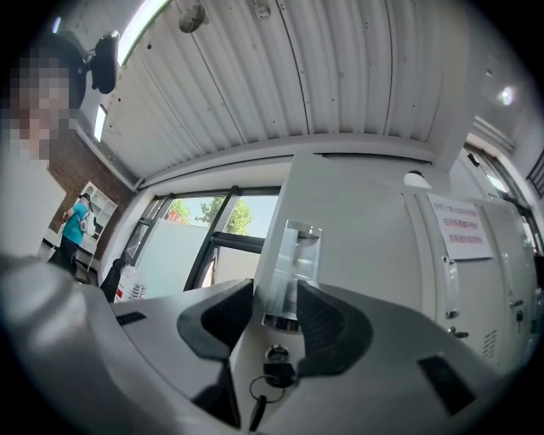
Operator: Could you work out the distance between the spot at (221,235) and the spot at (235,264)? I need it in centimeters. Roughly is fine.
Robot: 31 cm.
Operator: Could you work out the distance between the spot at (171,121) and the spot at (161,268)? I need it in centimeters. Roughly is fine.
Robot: 196 cm.
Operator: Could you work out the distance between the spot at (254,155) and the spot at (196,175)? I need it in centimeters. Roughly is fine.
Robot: 93 cm.
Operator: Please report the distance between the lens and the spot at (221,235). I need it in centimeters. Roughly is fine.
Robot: 120 cm.
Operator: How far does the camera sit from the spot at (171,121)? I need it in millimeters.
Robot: 1162 mm.
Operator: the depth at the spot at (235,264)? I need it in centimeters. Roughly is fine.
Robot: 114 cm.
